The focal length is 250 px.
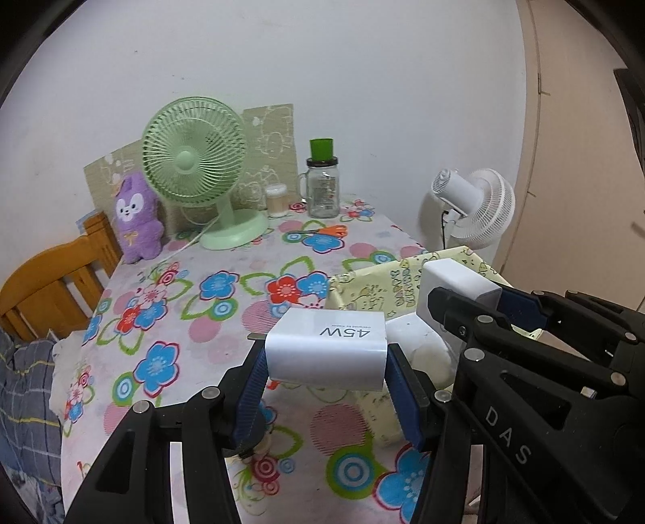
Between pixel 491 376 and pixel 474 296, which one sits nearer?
pixel 491 376

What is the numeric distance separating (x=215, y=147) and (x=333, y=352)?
0.392 meters

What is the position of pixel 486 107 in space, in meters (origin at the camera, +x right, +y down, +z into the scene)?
(0.629, -0.683, 0.631)

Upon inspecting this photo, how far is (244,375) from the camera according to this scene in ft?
0.284

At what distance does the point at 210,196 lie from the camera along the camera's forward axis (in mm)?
410

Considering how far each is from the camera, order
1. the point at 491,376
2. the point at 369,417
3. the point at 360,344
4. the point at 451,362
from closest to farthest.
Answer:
the point at 491,376 → the point at 360,344 → the point at 369,417 → the point at 451,362

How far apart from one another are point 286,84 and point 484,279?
0.630 meters

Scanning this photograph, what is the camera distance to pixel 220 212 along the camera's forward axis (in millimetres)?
508

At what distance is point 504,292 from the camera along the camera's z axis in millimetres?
109

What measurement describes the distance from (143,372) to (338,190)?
0.525m

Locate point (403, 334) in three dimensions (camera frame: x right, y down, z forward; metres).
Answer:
(0.099, 0.067, 0.300)

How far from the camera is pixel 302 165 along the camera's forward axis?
619mm

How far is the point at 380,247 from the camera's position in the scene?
47.2 centimetres

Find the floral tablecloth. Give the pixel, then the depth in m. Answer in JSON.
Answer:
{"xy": [210, 315], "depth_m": 0.350}

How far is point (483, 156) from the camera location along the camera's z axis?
77.1 cm

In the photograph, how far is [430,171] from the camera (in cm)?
75.3

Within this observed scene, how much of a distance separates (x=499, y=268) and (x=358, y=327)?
1.394 meters

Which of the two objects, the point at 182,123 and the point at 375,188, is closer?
the point at 182,123
